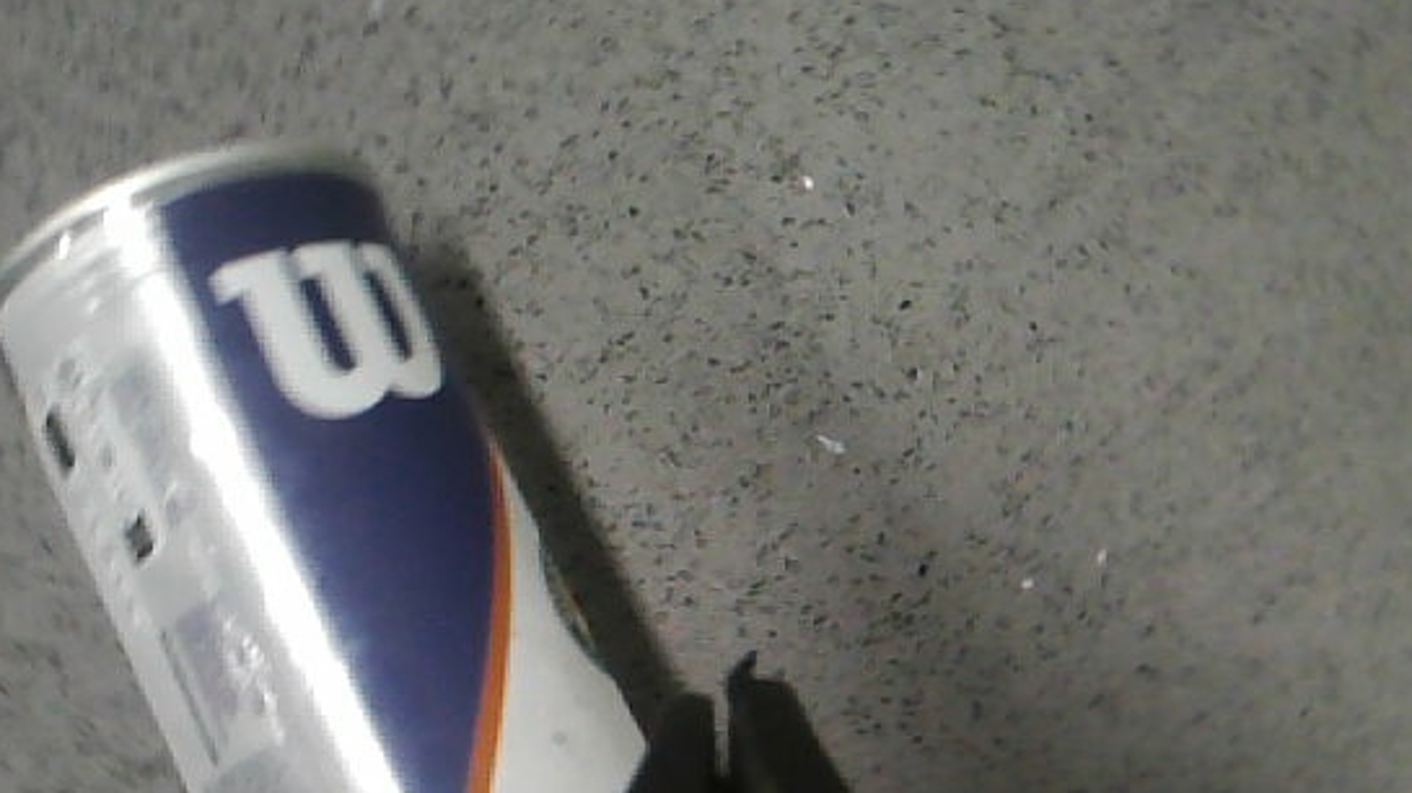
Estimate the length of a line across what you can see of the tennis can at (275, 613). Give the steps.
True span ≈ 6.6 cm
Edge pixels: (138, 681), (520, 495)
Apparent span = √((520 - 138)² + (681 - 495)²) = 425 px
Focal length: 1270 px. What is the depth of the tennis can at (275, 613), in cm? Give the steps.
Depth = focal length · true span / apparent span = 1270 · 6.6 / 425 = 19.7 cm
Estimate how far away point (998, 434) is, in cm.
28.6
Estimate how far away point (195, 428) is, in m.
0.190
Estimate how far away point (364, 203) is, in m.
0.217
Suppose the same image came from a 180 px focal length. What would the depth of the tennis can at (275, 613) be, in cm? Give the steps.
Depth = focal length · true span / apparent span = 180 · 6.6 / 425 = 2.8 cm
